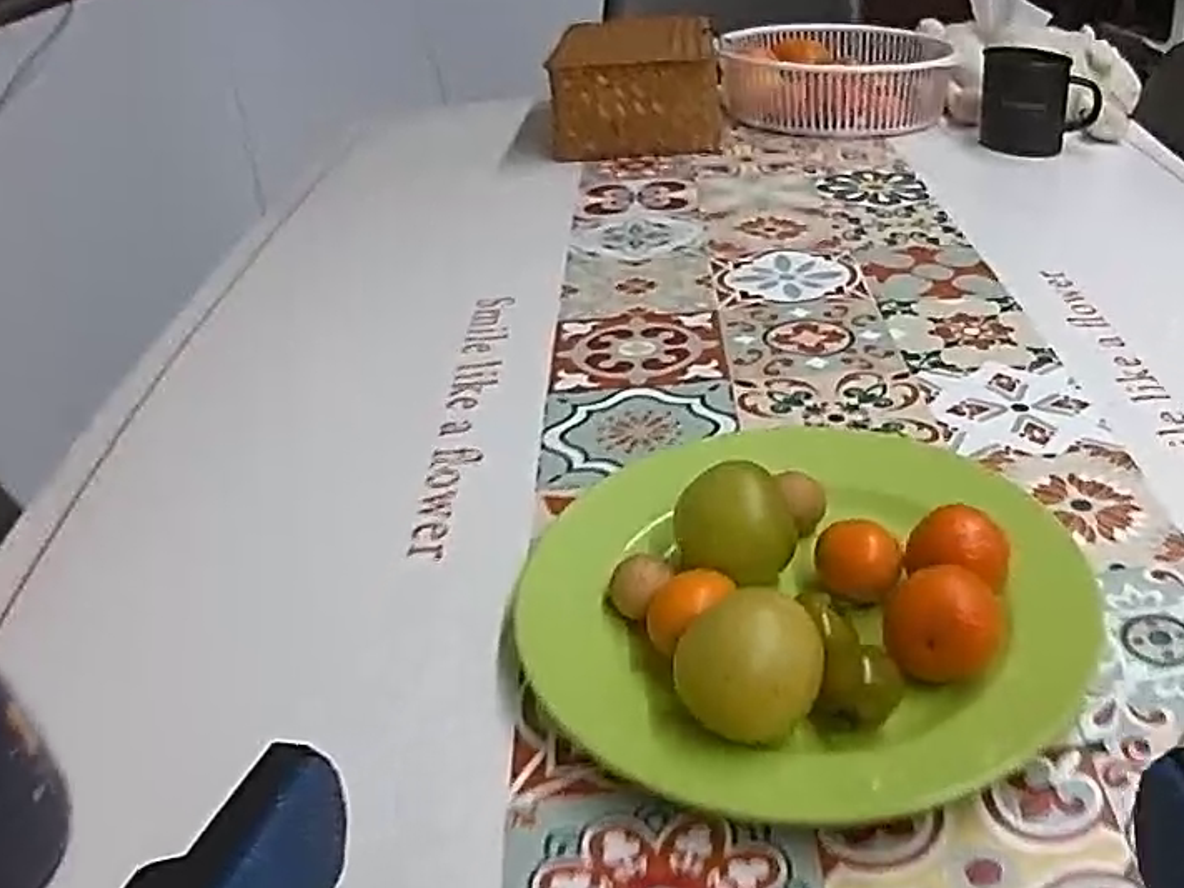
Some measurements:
Q: Depth-wise, the orange near column 940, row 620 or the woven box: which comes first?
A: orange
Q: Depth-wise, the green plate or the black mug near column 1023, row 87: which comes first?
A: green plate
Q: Judging by the image, how wide do you think the orange near column 940, row 620 is? I need it in centimetres.
A: 4.3
